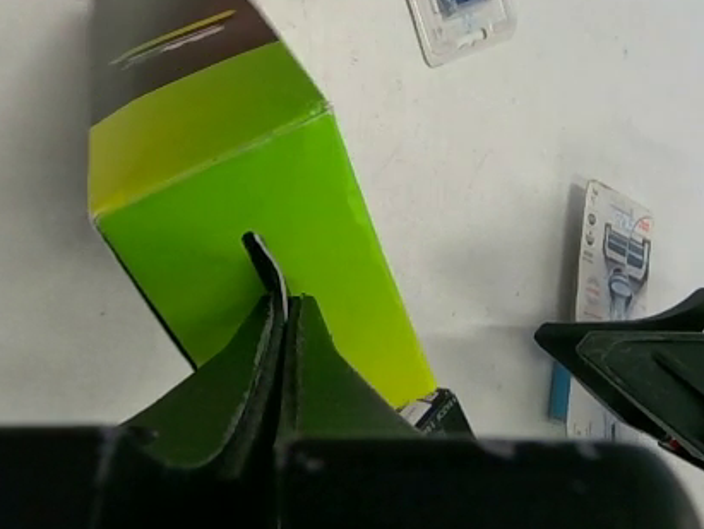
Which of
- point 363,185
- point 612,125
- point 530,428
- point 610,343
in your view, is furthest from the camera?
point 612,125

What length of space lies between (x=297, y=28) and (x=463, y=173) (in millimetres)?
157

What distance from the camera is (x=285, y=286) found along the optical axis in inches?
5.68

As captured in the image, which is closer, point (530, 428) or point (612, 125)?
point (530, 428)

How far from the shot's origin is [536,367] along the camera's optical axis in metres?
0.515

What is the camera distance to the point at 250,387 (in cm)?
9.2

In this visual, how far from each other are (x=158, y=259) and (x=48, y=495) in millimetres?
105

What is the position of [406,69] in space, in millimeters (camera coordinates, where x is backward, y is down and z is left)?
(-427, -125, -35)

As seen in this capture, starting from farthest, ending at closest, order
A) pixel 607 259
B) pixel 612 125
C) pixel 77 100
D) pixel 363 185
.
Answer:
pixel 612 125, pixel 607 259, pixel 363 185, pixel 77 100

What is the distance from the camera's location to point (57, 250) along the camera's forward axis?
0.940 feet

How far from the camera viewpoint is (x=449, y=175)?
1.485 ft

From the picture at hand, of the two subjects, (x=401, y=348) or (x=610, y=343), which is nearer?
(x=401, y=348)

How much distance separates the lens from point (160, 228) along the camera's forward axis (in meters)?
0.131

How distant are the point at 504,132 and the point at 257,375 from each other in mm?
429

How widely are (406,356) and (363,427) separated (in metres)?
0.093

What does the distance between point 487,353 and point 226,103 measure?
0.365 metres

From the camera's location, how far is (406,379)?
6.84 inches

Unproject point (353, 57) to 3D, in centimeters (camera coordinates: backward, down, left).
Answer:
(-39.7, -12.4, -0.1)

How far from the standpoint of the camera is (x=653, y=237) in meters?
0.639

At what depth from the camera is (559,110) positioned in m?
0.539

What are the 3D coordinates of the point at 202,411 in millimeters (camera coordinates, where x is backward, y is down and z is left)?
(-83, 18, 18)

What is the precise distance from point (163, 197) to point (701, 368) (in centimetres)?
30.4

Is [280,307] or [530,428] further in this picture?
[530,428]
